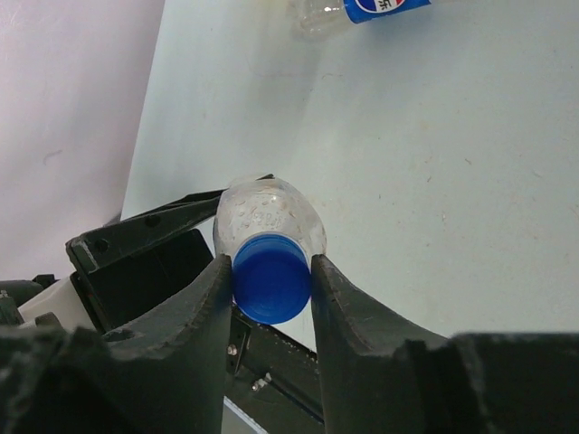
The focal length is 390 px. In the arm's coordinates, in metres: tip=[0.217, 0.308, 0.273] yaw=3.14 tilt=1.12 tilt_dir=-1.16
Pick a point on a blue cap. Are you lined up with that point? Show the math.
Blue cap: at (271, 273)
Going straight down, the gripper lands at: (465, 254)
Gap right in the image ≈ 0.012 m, after correcting for the viewing angle (in raw pixels, the point is left of the landing spot)
Gap up in the image ≈ -0.002 m
Image right, in the arm's axes = (cos(yaw), sin(yaw)) = (cos(3.14), sin(3.14)) = (-1.000, 0.002)
Image up, in the arm's axes = (-sin(yaw), cos(yaw)) = (-0.002, -1.000)
Move = gap right * image right + gap up * image up = 0.012 * (-1.000, 0.002) + (-0.002) * (-0.002, -1.000) = (-0.012, 0.002) m
New position = tip + move = (0.217, 0.308) + (-0.012, 0.002) = (0.205, 0.310) m
Distance to move = sqrt((-0.012)^2 + 0.002^2) = 0.012 m
Lined up (within 0.02 m)? 0.012 < 0.02, so yes
